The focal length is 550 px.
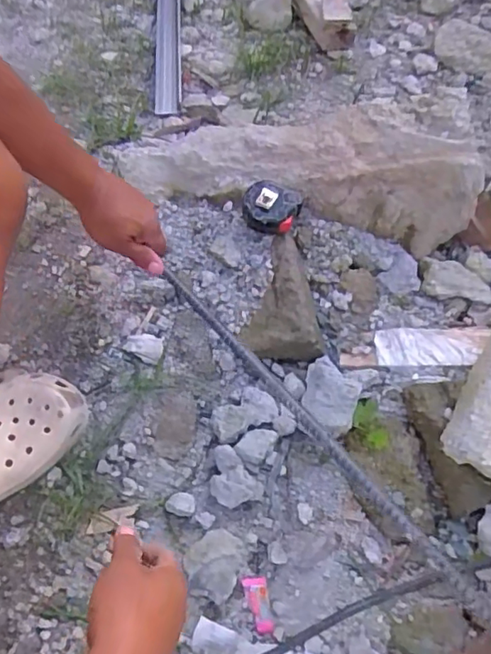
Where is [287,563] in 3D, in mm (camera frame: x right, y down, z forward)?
(44, 262, 645)

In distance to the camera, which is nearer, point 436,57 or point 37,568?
point 37,568

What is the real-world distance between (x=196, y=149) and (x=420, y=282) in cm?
38.2

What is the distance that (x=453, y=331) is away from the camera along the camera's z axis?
769 mm

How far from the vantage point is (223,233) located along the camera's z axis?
79.6 centimetres

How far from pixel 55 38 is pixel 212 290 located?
71.8 cm

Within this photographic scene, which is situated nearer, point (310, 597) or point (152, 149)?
point (310, 597)

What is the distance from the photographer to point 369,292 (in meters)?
0.796

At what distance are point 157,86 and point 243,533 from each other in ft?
2.685

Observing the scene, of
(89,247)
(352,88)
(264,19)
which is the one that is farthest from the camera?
(264,19)

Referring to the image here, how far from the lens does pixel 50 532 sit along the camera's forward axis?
626 mm

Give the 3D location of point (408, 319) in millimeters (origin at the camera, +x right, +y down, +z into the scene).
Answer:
(222, -12, 787)

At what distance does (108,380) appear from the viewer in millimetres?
708

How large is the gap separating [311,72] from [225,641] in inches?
37.06

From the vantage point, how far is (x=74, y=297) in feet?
2.497

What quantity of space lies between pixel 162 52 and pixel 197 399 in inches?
30.41

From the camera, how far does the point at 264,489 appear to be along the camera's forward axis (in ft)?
2.208

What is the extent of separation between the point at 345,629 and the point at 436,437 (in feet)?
0.766

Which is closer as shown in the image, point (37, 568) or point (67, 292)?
point (37, 568)

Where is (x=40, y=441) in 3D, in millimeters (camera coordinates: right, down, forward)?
(-233, 129, 619)

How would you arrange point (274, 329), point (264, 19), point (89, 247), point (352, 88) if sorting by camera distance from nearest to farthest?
point (274, 329), point (89, 247), point (352, 88), point (264, 19)

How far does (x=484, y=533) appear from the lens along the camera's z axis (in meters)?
0.633

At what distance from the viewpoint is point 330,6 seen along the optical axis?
102.2 centimetres
